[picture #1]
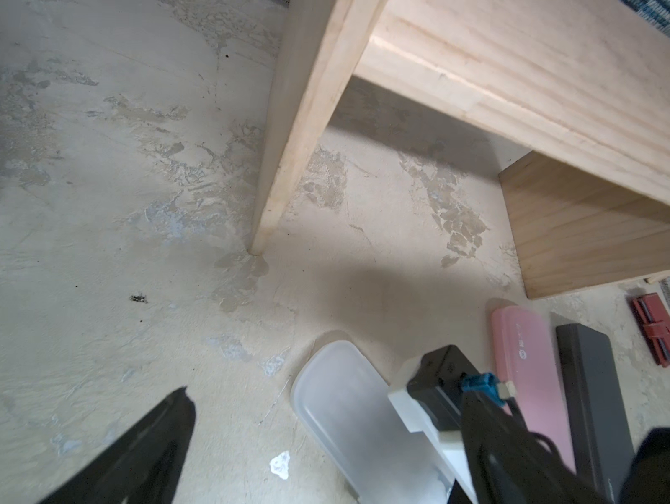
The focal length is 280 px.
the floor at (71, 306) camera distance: 205 mm
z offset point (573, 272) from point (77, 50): 85 mm
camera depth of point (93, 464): 60 mm
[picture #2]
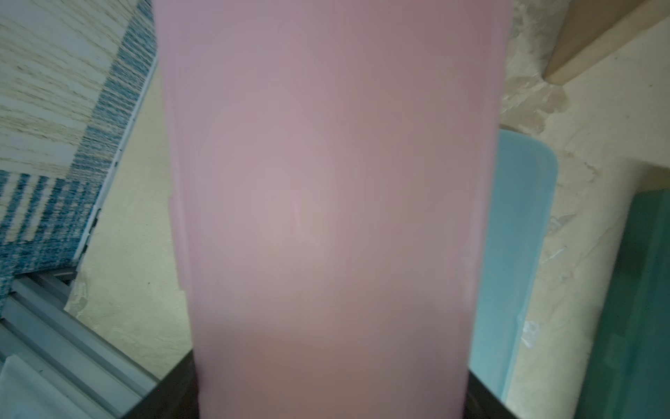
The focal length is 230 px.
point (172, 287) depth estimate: 214 mm
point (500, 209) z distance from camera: 167 mm
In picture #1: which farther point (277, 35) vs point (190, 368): point (277, 35)
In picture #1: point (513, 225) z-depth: 436 mm
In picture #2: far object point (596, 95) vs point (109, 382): point (109, 382)
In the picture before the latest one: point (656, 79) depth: 205 mm
